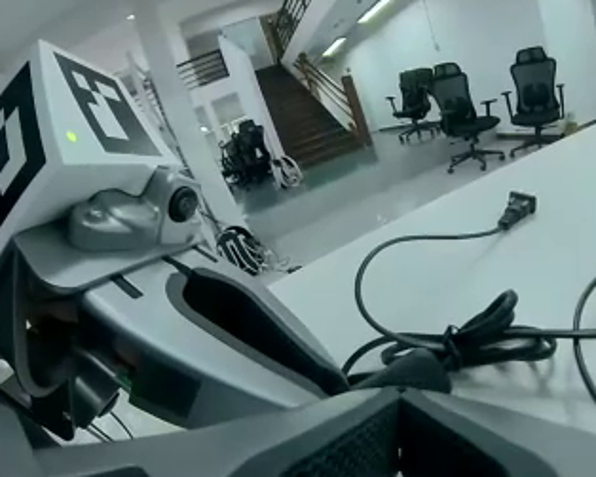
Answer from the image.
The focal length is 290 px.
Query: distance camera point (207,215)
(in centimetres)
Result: 281.5
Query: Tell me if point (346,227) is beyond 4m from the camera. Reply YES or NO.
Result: NO.
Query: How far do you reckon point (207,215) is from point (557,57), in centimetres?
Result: 415.6
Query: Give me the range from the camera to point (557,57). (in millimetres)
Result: 2056
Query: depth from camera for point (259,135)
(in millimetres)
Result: 5255
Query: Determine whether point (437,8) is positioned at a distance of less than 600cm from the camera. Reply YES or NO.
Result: YES.
